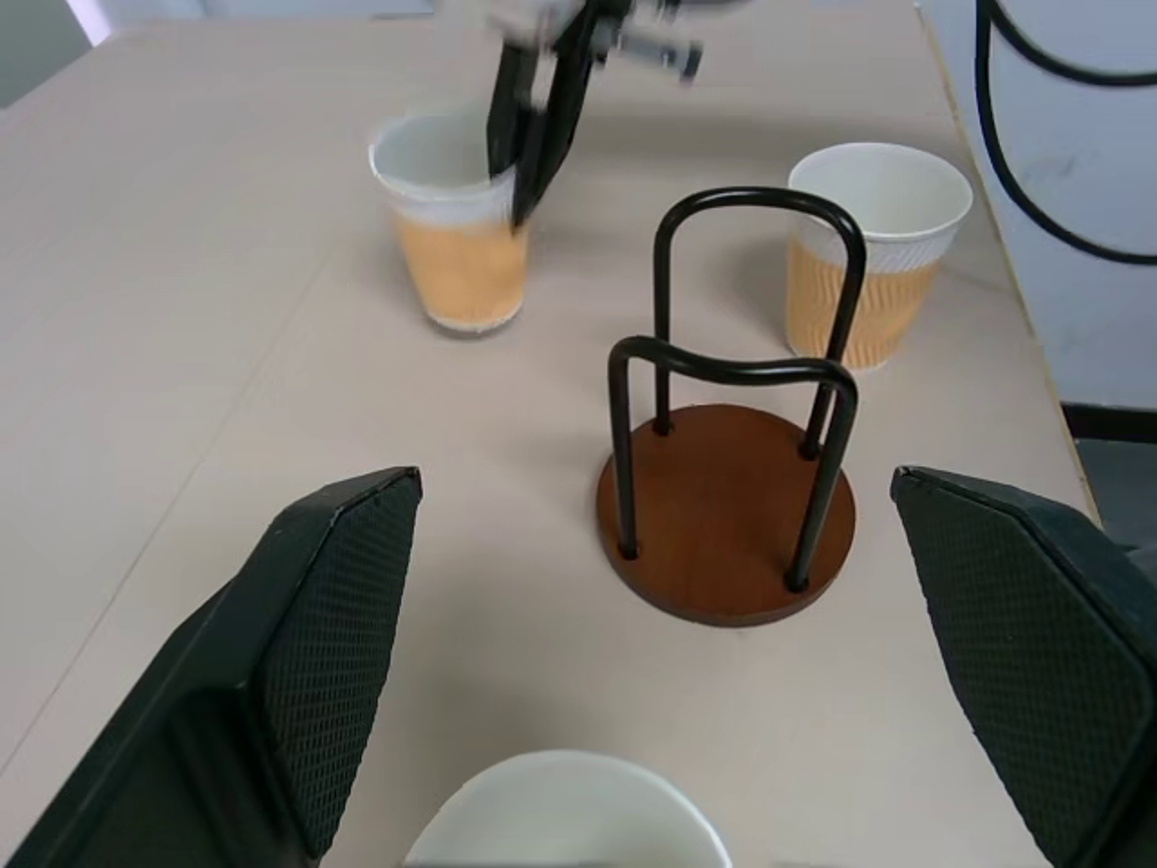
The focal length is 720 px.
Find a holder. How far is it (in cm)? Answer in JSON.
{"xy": [742, 532], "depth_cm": 28.1}
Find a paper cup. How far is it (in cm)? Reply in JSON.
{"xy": [463, 252], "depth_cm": 33.4}
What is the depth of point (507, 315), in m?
0.376
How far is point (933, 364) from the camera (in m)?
0.340
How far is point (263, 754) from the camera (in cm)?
6.1
